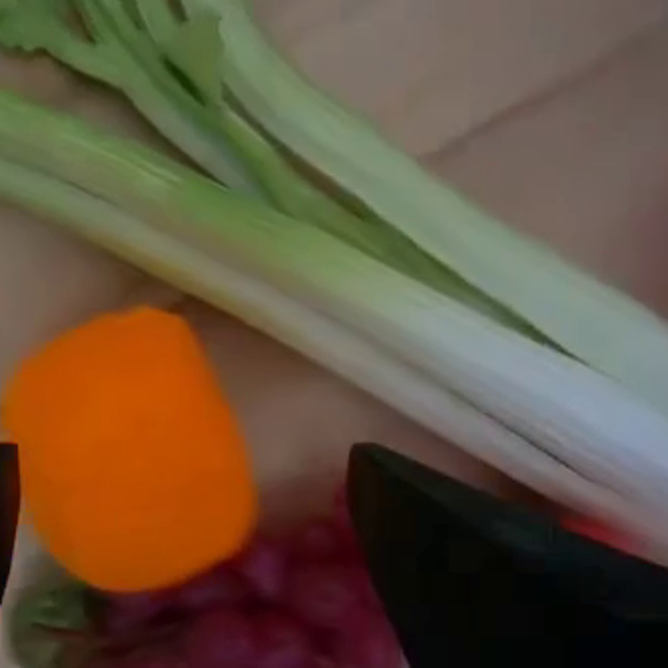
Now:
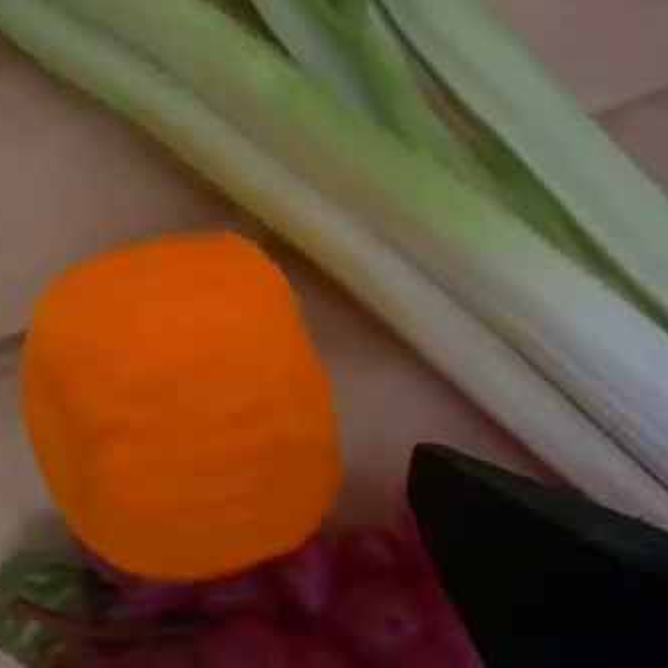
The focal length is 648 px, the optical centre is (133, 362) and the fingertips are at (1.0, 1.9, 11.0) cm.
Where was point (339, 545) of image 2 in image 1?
[289, 537]
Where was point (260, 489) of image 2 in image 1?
[193, 512]
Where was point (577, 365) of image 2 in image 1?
[454, 370]
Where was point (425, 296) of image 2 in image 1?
[323, 330]
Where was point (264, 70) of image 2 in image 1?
[154, 179]
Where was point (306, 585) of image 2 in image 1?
[260, 575]
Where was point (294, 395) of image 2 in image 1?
[210, 438]
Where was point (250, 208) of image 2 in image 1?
[168, 280]
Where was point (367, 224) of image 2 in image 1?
[263, 281]
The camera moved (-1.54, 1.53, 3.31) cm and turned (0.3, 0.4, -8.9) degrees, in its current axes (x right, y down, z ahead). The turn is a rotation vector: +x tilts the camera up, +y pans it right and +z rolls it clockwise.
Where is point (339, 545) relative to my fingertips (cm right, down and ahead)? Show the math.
In image 1: (289, 537)
Lens distortion: small
With the camera's turn undone = (289, 537) rotated by (-0.3, -0.4, 8.9) degrees = (255, 562)
Disparity in x = 255 - 339 = -84 px
Pixels from centre = 255 - 133 = 122 px
Depth = (focal length * move right - pixels from centre * move ahead) / disparity = (648 * (-1.54) - 122 * 3.31) / (-84) = (-997.92 - 403.82) / (-84) = -1401.74 / (-84) = 16.7 cm
Right of the camera = (x - centre x) * depth / focal length = (339 - 133) * 16.7 / 648 = 5.3 cm
Down from the camera = (y - centre y) * depth / focal length = (545 - 362) * 16.7 / 648 = 4.7 cm
Offset = (right, down, depth) - fingertips = (5.3, 4.7, 16.7) - (1.0, 1.9, 11.0) = (4.3, 2.8, 5.7) cm
Would the fingertips close on that exact spot? no
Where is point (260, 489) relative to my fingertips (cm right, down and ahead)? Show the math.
In image 1: (193, 512)
Lens distortion: small
With the camera's turn undone = (193, 512) rotated by (-0.3, -0.4, 8.9) degrees = (164, 523)
Disparity in x = 164 - 260 = -96 px
Pixels from centre = 164 - 133 = 31 px
Depth = (focal length * move right - pixels from centre * move ahead) / disparity = (648 * (-1.54) - 31 * 3.31) / (-96) = (-997.92 - 102.61) / (-96) = -1100.53 / (-96) = 11.5 cm
Right of the camera = (x - centre x) * depth / focal length = (260 - 133) * 11.5 / 648 = 2.3 cm
Down from the camera = (y - centre y) * depth / focal length = (489 - 362) * 11.5 / 648 = 2.3 cm
Offset = (right, down, depth) - fingertips = (2.3, 2.3, 11.5) - (1.0, 1.9, 11.0) = (1.3, 0.4, 0.5) cm
Would the fingertips close on that exact spot? yes
